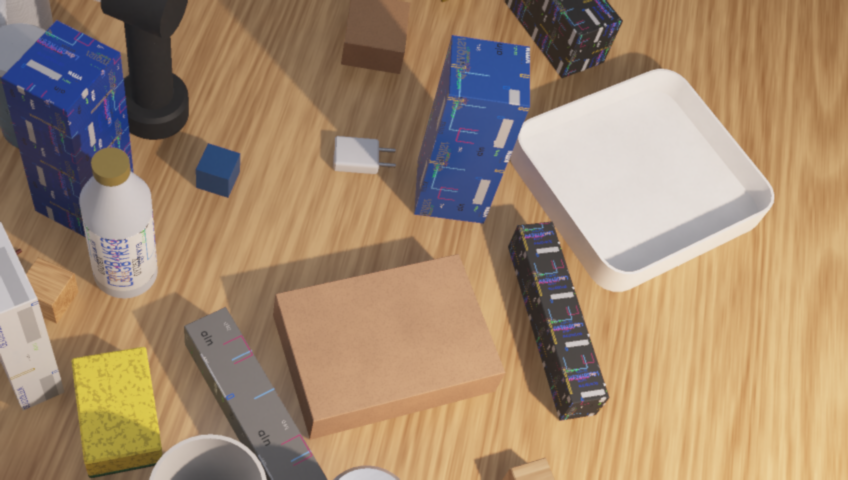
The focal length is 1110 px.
- Report the depth value at the point at (804, 339).
- 114 centimeters
- What's the z-distance of the cube located at (52, 288) from the camera?
- 99 centimeters
- How far is the sponge located at (116, 412) from the bottle located at (119, 226)?
- 16 centimeters
- Is the sponge located at (116, 412) more than 60 centimeters from where the picture was taken?
- yes
